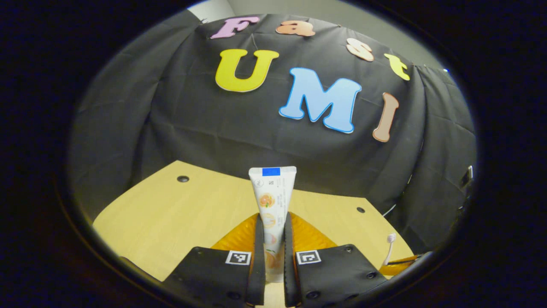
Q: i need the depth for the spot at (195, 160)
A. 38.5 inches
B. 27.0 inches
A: B.
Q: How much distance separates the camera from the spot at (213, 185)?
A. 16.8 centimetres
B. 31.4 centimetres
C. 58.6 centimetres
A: C.
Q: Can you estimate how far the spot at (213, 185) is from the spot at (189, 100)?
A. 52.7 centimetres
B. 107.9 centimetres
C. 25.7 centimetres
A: A.
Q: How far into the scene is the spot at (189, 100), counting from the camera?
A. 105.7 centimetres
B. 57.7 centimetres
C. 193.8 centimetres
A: B.
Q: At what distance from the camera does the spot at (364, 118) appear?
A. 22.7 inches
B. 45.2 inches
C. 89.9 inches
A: A.
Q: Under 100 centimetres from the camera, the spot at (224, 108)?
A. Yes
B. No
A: A.
